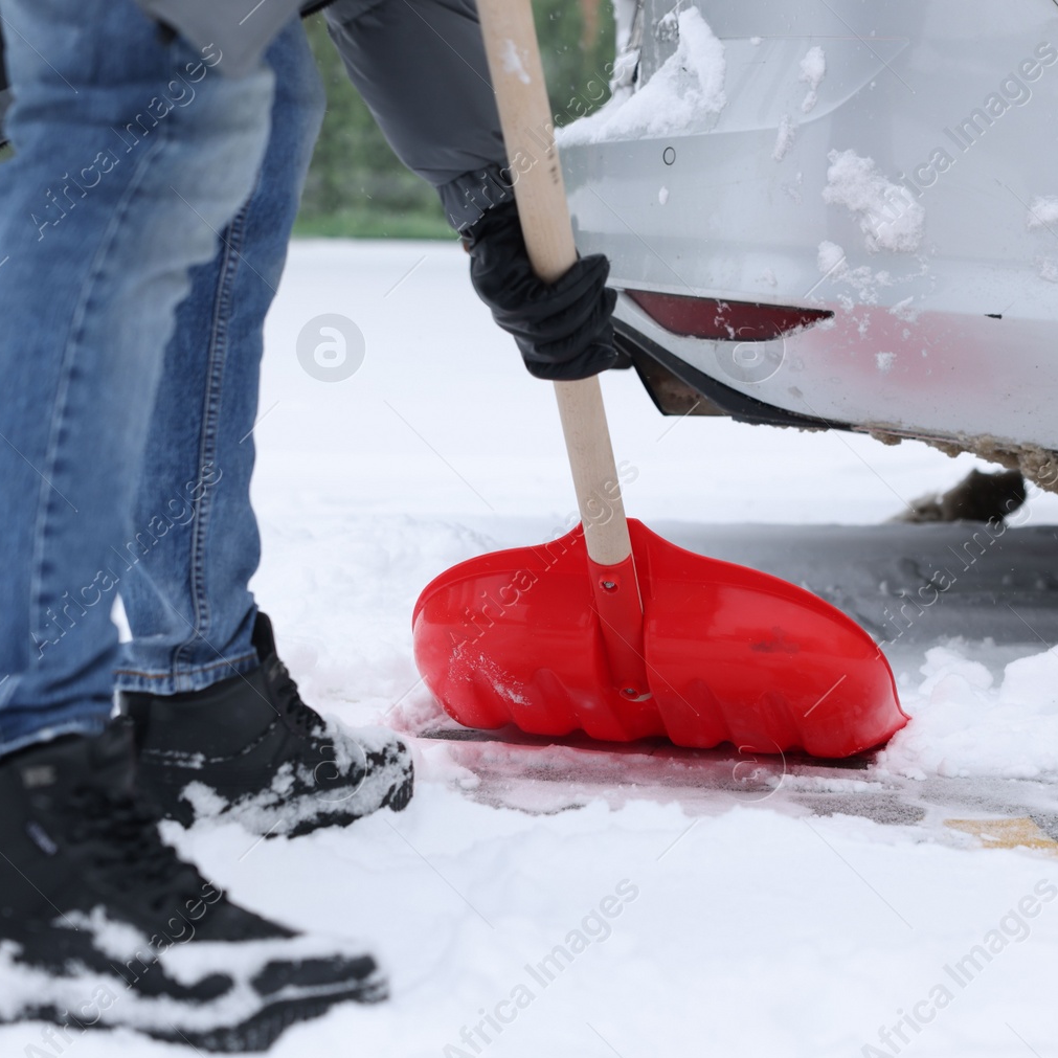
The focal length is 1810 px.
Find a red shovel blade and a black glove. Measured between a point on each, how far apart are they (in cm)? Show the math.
Red shovel blade: pixel (692, 653), depth ≈ 135.8 cm
Black glove: pixel (545, 307), depth ≈ 116.4 cm
Offset in the image plane ≈ 25.8 cm
Depth offset = 135.8 − 116.4 = 19.4 cm
Distance = √(offset in the image plane² + depth offset²) = √(25.8² + 19.4²) = 32.3 cm
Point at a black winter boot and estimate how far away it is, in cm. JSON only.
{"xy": [86, 916], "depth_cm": 96.3}
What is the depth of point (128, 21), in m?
0.94
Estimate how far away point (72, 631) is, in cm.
94.1
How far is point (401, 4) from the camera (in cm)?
121.6
